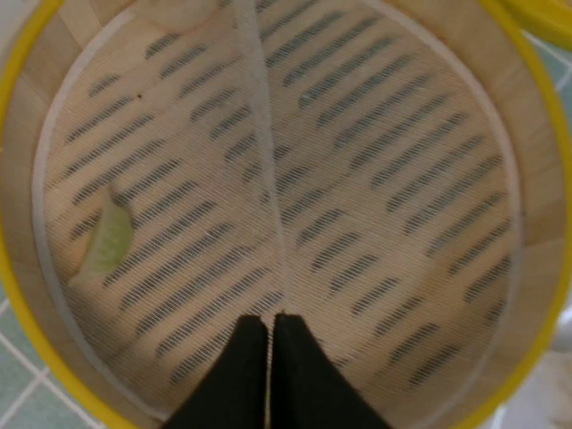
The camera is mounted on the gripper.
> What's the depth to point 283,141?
27.8 cm
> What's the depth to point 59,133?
26.2 cm
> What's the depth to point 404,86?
28.9 cm
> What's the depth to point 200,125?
27.8 cm
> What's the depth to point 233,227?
26.3 cm
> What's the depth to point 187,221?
26.2 cm
